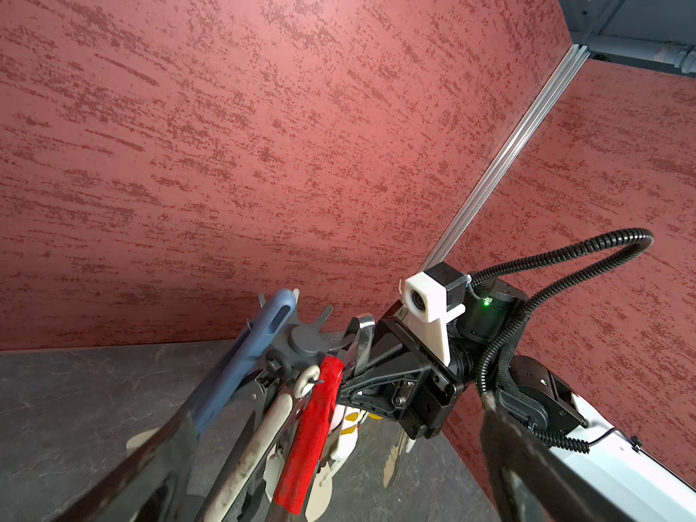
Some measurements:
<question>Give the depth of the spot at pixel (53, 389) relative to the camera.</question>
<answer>45.9 cm</answer>
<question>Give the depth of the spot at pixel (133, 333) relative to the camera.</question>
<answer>58.4 cm</answer>
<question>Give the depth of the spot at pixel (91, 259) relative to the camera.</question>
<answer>46.1 cm</answer>
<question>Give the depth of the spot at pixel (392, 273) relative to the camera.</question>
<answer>91.8 cm</answer>
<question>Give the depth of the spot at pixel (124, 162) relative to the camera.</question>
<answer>40.5 cm</answer>
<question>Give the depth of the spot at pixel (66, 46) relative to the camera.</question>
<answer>31.6 cm</answer>
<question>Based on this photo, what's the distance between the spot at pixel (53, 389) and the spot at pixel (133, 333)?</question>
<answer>14.2 cm</answer>
